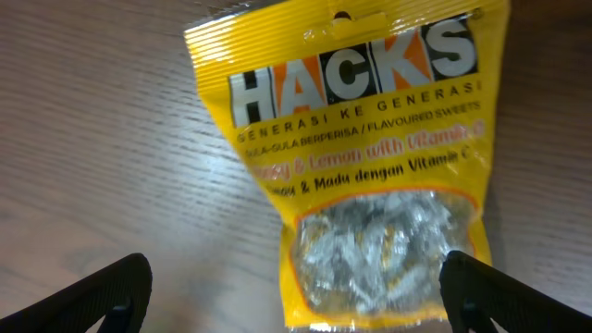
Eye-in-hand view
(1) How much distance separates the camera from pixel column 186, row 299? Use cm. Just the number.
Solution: 21
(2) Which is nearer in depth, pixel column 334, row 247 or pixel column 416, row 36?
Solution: pixel column 416, row 36
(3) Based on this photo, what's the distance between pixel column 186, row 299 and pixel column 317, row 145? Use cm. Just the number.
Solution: 16
